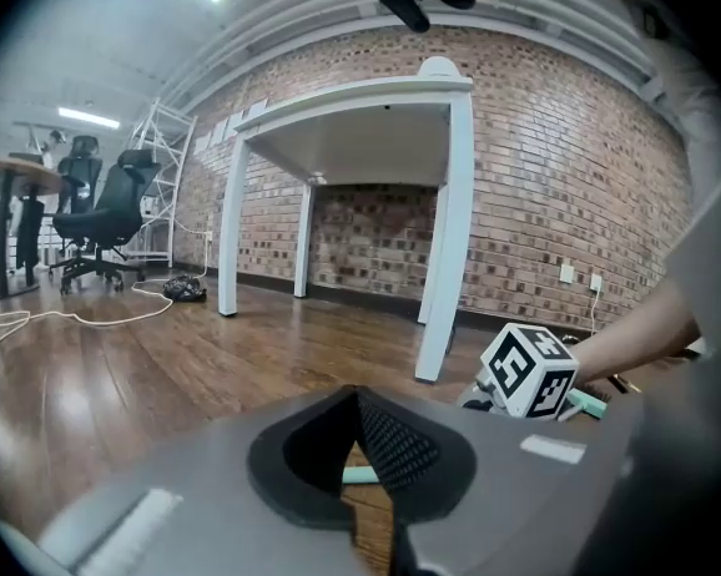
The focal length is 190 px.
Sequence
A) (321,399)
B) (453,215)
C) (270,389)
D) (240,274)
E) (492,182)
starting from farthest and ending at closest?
(240,274)
(492,182)
(453,215)
(270,389)
(321,399)

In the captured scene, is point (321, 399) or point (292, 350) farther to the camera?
point (292, 350)

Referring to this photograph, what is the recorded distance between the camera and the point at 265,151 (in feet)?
2.12

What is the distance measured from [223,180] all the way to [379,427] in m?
2.02

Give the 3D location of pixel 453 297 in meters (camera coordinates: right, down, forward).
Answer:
(0.199, 0.019, 0.382)

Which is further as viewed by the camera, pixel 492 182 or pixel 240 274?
pixel 240 274

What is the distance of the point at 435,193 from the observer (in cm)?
90.4

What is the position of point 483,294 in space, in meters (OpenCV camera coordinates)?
(0.638, 0.032, 0.885)

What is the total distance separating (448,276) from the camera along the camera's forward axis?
0.38 m

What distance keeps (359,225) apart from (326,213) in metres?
0.23

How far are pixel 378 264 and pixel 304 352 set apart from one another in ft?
2.19

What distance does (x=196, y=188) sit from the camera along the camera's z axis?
56.90 inches

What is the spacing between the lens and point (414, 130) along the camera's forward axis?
472 mm

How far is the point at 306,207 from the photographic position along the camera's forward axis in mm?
1028

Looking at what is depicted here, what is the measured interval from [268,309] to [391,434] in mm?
854

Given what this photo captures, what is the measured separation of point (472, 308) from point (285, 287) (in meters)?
1.13

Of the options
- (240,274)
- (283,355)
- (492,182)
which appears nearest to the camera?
(283,355)

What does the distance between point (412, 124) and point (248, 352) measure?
78.9cm

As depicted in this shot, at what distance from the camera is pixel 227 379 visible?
31.1 cm

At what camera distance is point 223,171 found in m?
1.31

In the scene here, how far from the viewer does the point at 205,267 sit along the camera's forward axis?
4.744ft

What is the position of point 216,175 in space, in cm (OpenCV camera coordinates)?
(-133.3, -107.7, 134.1)

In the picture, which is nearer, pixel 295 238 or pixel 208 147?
pixel 295 238
